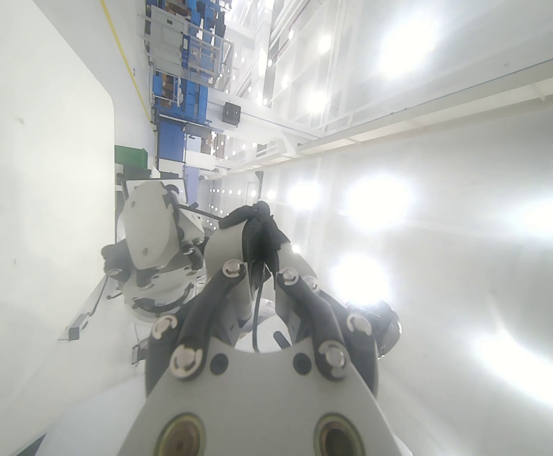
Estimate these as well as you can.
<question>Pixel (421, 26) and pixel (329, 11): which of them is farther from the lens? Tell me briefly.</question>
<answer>The farther one is pixel (329, 11).</answer>
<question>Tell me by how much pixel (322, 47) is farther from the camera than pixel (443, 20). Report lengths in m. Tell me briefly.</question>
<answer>Close to 1.98m.</answer>
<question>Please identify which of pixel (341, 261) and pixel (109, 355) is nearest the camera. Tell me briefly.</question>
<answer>Pixel (109, 355) is closer to the camera.</answer>
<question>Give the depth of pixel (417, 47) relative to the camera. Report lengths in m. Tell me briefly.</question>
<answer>That's 2.20m.</answer>
